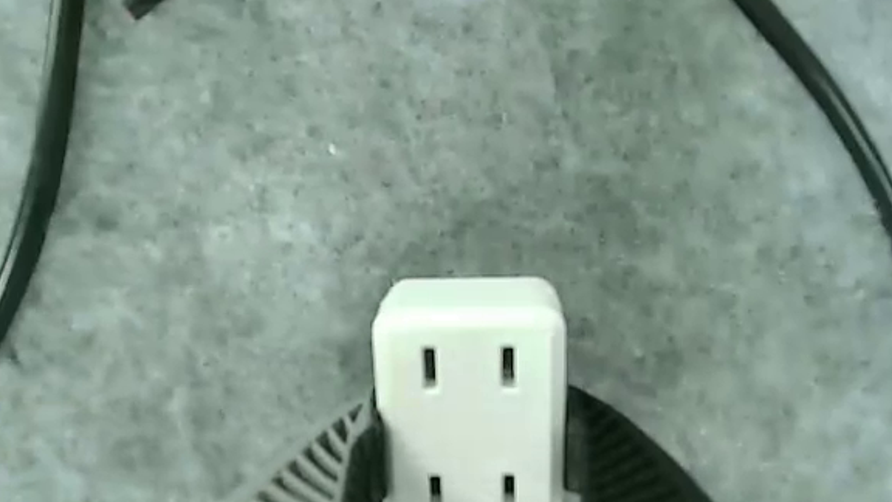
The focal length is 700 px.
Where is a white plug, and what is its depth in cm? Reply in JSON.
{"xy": [470, 349], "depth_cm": 10.1}
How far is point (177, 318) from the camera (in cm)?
12.1
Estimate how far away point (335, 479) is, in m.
0.095
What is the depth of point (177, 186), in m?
0.118
